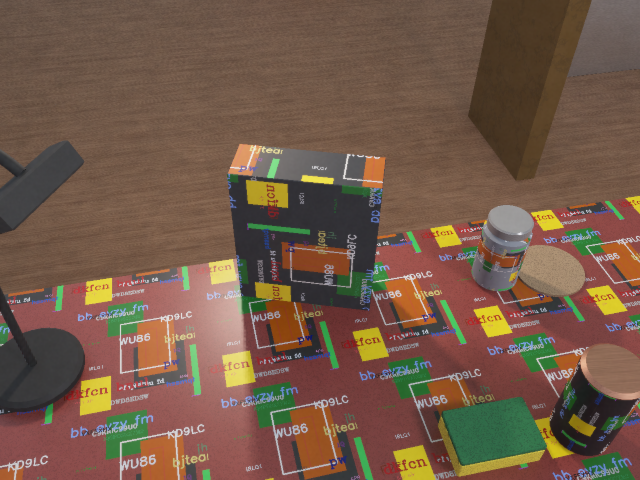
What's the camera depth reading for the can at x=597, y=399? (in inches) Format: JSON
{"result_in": 23.6}
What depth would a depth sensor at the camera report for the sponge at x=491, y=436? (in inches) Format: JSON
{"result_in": 25.6}
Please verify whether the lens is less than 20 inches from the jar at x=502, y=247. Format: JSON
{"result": false}
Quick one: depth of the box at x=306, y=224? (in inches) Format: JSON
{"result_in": 28.3}
